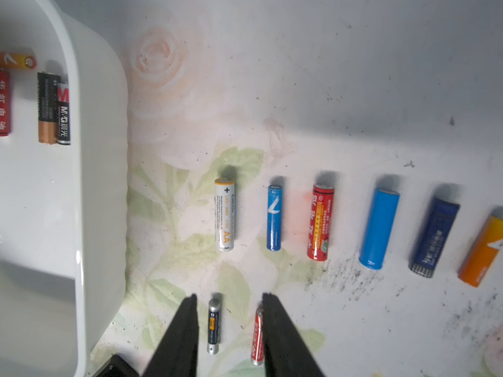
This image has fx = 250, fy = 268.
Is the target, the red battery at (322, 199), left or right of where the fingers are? Right
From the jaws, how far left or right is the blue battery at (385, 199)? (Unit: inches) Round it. 4 in to the right
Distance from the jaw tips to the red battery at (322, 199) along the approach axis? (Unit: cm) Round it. Approx. 7 cm
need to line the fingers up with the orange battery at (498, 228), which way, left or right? Right
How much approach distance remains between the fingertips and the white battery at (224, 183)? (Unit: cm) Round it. Approx. 8 cm
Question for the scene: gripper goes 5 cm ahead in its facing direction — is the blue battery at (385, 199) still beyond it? Yes
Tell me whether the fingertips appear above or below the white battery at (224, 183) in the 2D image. Below
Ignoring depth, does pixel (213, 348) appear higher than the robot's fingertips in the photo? No
